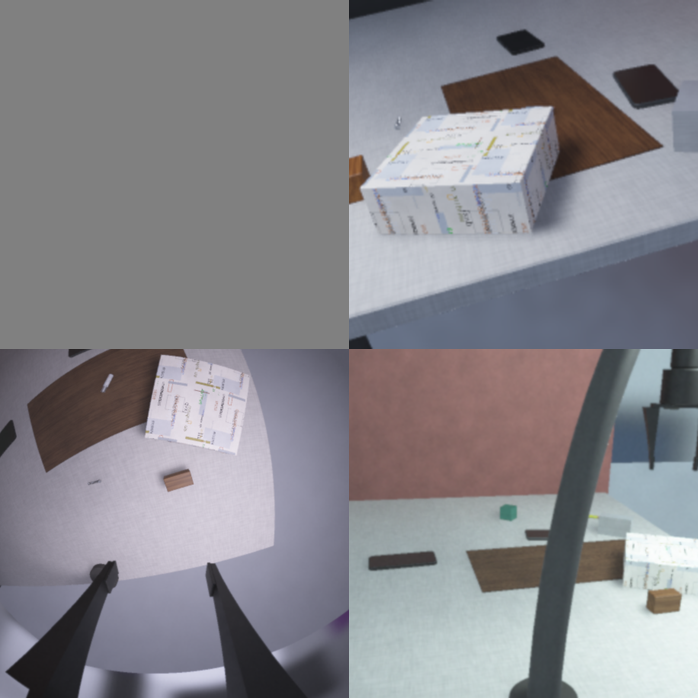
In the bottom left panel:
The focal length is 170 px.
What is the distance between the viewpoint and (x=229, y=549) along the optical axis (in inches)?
17.02

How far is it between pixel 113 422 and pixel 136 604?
1677 millimetres

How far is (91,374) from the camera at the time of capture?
0.235 metres

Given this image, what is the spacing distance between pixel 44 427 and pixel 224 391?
42.0 cm

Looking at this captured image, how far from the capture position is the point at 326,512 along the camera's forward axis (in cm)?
113.1

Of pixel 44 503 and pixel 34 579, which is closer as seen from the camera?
pixel 44 503

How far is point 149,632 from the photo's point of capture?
1.837 metres

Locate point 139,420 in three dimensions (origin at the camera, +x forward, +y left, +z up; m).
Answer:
(0.294, 0.071, 0.210)

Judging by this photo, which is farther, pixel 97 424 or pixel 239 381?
pixel 97 424

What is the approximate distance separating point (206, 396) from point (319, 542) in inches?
72.21

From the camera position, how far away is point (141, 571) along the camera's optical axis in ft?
1.522

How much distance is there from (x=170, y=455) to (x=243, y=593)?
1.622 meters

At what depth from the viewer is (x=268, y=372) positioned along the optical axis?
0.682 metres

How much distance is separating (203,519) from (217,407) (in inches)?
9.75

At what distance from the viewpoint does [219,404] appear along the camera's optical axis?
9.12 inches

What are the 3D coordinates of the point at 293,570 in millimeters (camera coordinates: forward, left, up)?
(1414, -1258, -503)

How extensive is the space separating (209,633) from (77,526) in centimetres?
220.2

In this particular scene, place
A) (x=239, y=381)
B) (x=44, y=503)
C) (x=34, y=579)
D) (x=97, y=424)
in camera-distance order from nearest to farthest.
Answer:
(x=239, y=381), (x=97, y=424), (x=44, y=503), (x=34, y=579)

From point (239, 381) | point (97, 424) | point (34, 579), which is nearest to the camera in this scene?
point (239, 381)

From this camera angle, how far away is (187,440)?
26.1 cm

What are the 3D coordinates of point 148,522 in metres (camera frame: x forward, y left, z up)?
(0.396, 0.061, 0.003)

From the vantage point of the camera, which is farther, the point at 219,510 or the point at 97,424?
the point at 219,510

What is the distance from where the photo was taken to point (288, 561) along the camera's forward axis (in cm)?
135.3
